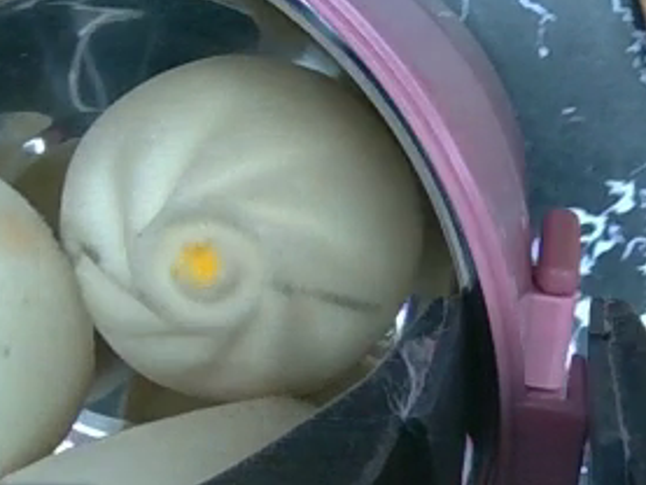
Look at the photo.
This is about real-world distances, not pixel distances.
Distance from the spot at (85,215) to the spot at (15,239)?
1.2 centimetres
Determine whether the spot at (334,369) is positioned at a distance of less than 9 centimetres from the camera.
No
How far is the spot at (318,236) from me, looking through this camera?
15.9 centimetres
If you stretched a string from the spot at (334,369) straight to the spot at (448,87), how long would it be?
5.4 centimetres
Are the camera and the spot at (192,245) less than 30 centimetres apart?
Yes
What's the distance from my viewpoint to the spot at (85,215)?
16.4 centimetres
